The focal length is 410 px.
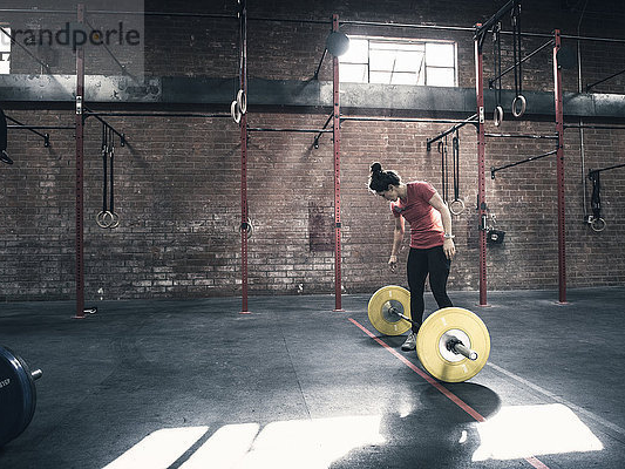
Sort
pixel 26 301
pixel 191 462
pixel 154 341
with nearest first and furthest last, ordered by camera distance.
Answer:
pixel 191 462 < pixel 154 341 < pixel 26 301

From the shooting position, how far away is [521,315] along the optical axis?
5.04m

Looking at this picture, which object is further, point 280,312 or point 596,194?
point 596,194

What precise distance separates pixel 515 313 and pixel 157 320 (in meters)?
4.48

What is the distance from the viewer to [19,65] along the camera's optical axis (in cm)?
693

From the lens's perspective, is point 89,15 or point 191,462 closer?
point 191,462

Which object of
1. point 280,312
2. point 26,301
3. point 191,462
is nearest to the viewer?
point 191,462

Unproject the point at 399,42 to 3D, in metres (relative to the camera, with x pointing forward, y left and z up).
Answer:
(7.61, -1.61, 3.56)

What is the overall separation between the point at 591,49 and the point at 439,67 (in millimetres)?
3046

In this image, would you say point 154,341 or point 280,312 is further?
point 280,312

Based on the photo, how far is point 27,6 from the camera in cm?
700

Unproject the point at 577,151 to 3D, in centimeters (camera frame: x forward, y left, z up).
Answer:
(774, -504, 157)

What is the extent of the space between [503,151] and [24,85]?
328 inches

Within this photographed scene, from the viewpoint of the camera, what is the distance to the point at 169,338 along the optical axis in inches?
163

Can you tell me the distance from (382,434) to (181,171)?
597 centimetres

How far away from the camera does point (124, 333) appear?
438 cm

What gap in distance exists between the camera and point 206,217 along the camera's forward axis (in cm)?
698

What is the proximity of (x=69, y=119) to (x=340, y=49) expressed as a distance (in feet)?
15.4

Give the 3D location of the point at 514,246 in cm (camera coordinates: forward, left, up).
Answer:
(750, -371, -23)

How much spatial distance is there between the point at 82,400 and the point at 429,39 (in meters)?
7.72

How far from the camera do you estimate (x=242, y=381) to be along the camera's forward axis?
2.82 metres

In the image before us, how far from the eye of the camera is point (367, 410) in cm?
229

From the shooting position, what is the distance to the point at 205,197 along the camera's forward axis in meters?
7.00
